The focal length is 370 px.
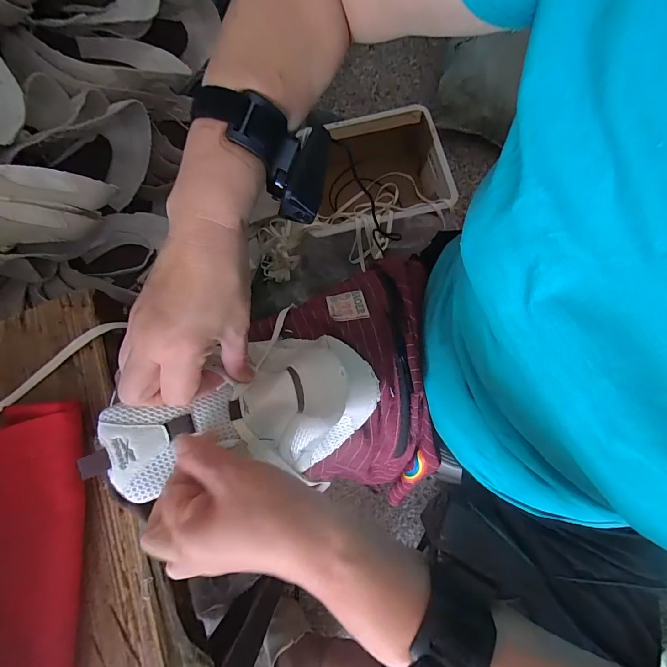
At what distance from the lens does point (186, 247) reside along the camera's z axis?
0.759 feet

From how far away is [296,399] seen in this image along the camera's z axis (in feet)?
0.946

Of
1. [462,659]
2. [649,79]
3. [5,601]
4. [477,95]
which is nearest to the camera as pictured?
[649,79]

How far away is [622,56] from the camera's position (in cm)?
15.5

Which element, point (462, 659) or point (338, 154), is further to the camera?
point (338, 154)

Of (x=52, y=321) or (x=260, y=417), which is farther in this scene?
(x=52, y=321)

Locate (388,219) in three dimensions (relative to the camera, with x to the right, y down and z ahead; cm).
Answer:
(10.3, -21.5, 69.4)

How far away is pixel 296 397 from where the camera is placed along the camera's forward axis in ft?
0.941

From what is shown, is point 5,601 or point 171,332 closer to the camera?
point 171,332

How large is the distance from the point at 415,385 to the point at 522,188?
19.7 cm

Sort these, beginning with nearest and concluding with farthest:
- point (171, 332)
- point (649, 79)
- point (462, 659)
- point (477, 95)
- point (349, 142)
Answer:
point (649, 79) → point (462, 659) → point (171, 332) → point (349, 142) → point (477, 95)

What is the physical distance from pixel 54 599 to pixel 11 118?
0.506 metres

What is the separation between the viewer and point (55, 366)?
0.340m

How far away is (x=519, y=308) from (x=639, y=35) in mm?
129

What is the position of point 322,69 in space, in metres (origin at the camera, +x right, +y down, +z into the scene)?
(-0.008, -0.187, 0.260)

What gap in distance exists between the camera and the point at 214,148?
0.230 metres

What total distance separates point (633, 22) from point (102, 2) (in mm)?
760

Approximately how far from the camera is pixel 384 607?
18.6 cm

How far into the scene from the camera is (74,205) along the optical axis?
1.253ft

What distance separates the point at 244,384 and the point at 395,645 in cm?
19.2

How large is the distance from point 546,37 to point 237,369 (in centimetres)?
27.1

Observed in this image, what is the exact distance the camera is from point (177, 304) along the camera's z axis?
0.229 metres

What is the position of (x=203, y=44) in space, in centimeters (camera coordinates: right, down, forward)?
(-26.5, -59.0, 74.9)
